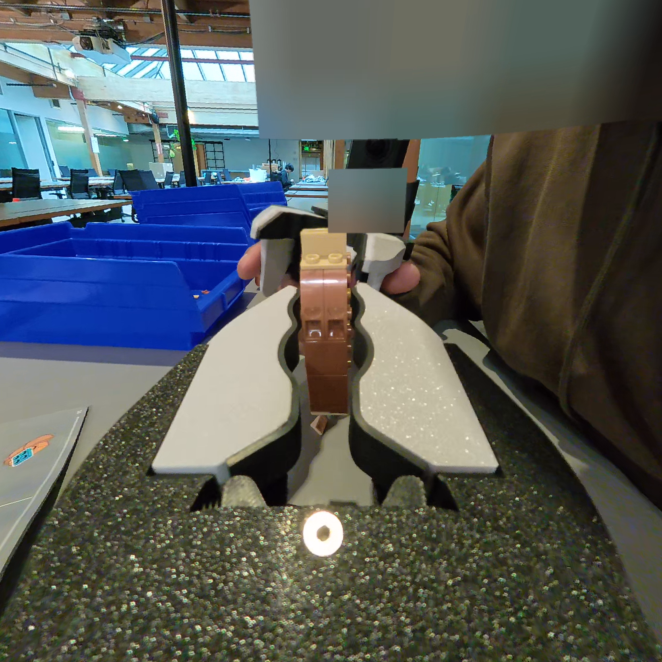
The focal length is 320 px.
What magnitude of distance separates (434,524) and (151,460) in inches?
2.10

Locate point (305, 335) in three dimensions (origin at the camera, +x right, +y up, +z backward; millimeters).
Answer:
(-9, -1, -115)

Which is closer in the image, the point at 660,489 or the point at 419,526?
the point at 419,526

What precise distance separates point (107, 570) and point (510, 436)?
0.244 feet

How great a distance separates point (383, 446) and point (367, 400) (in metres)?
0.012

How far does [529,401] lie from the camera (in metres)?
0.293

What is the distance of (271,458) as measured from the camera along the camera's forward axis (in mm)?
72

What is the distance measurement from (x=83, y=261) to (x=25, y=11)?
7047 millimetres

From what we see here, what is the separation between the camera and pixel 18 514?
6.75 inches

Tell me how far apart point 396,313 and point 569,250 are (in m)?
0.212

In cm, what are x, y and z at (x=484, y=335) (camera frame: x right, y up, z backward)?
(19.1, -0.4, -40.5)

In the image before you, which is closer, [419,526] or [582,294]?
[419,526]

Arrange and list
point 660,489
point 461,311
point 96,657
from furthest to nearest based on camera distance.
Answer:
point 461,311
point 660,489
point 96,657

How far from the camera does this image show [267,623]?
4.4 centimetres

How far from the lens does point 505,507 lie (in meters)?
0.059

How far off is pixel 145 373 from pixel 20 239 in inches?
11.70

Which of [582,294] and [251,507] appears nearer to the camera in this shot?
[251,507]

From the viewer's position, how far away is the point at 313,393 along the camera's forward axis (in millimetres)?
127

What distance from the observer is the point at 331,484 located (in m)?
0.212

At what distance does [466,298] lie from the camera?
1.333 feet

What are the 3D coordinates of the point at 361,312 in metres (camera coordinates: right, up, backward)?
(0.010, 0.007, -0.108)

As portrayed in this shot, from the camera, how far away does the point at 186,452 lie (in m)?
0.067

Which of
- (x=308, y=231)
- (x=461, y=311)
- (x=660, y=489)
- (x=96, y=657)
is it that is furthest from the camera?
(x=461, y=311)
